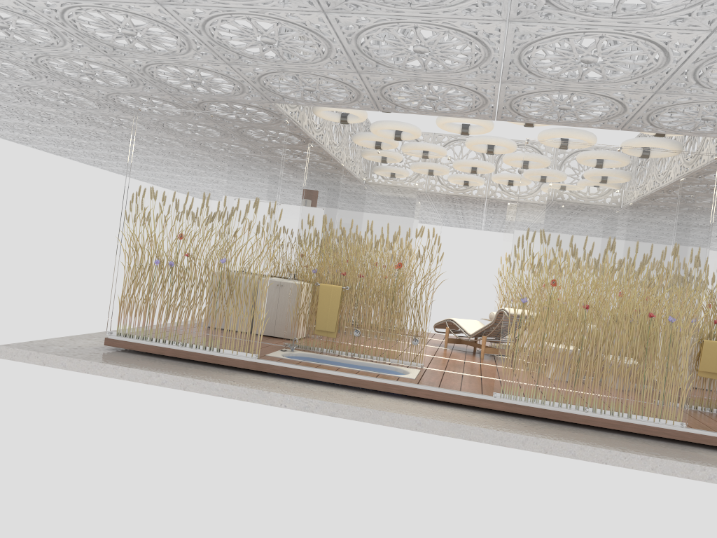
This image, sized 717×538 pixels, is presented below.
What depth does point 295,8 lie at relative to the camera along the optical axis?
418cm

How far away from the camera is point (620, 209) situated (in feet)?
19.7

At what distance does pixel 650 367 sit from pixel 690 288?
0.83 meters

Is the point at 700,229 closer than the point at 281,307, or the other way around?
the point at 700,229

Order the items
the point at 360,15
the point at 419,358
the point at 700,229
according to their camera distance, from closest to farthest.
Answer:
the point at 360,15 → the point at 700,229 → the point at 419,358

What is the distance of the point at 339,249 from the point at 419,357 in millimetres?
1669

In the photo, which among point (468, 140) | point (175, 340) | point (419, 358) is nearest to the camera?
point (175, 340)

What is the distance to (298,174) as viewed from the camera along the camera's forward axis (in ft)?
30.2

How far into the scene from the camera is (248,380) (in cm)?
635

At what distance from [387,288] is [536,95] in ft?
10.2

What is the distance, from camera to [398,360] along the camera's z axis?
7.63 meters

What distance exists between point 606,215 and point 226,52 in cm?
384

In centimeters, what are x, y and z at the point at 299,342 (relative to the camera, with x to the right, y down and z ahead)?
(-75, 93, 787)

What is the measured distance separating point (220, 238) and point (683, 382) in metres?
4.86

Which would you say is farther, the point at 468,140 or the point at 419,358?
the point at 468,140

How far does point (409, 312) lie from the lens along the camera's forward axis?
7620 mm

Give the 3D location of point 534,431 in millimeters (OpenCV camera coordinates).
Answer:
(1613, 1484, 5686)

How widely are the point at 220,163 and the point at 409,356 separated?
318 centimetres

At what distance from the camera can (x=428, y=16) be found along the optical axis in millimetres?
4038

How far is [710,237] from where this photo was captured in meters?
5.85

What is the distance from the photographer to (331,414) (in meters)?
5.81

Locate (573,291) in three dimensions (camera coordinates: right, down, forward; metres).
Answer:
(2.11, 0.22, 6.07)
